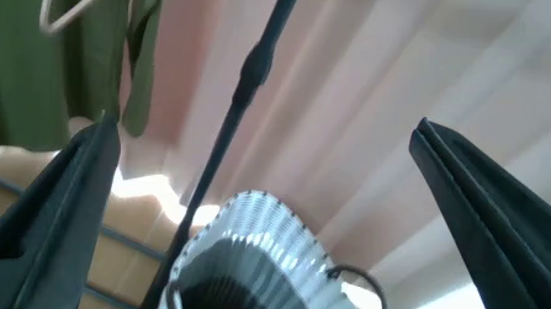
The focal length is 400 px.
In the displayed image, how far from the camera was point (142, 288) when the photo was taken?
101.0cm

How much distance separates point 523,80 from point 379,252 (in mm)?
600

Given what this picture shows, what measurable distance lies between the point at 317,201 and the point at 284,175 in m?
0.118

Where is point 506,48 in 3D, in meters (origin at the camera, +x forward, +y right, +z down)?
(0.674, 0.367, -0.171)

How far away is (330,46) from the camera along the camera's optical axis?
2.376 feet

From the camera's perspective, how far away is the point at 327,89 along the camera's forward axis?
2.629 ft

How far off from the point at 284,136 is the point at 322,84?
17.9 cm

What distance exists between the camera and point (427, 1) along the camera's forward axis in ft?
2.086

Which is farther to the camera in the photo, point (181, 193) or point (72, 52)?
point (181, 193)

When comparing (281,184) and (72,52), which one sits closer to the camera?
(72,52)

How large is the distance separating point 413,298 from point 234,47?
90.1 centimetres

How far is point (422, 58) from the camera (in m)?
0.714

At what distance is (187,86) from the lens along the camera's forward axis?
860 millimetres

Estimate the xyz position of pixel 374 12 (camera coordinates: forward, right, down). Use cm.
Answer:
(66.3, 15.8, -23.0)

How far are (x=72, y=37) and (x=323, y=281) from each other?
24.35 inches

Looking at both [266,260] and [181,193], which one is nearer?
[266,260]

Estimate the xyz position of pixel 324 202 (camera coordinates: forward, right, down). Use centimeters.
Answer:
(106.4, 12.4, 12.4)

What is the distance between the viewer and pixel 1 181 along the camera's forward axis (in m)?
0.948

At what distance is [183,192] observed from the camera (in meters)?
1.176

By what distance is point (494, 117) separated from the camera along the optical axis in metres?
0.775

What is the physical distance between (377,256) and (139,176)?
71.8cm
